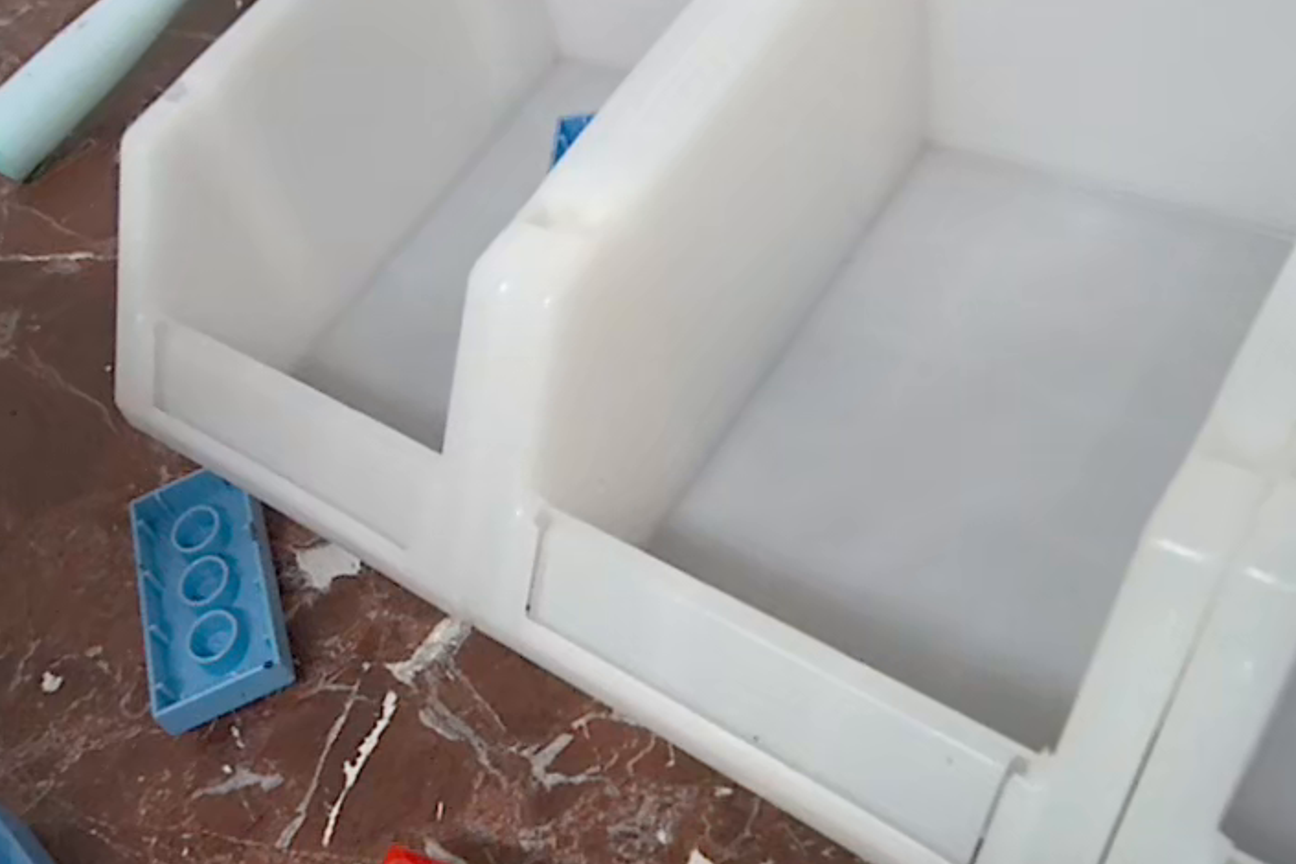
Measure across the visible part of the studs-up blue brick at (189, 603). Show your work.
Real size ~ 3.4 cm
Edges: (142, 613), (274, 586)
Size in the image = sqrt((274 - 142)**2 + (613 - 586)**2) = 135 px
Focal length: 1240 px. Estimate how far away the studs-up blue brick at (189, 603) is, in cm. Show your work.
Depth = focal length * real size / size in the image = 1240 * 3.4 / 135 = 31.2 cm
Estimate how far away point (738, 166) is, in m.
0.248
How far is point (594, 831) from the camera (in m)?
0.251
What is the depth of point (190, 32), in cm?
46.4
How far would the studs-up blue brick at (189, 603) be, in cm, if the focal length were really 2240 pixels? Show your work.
Depth = focal length * real size / size in the image = 2240 * 3.4 / 135 = 56.4 cm
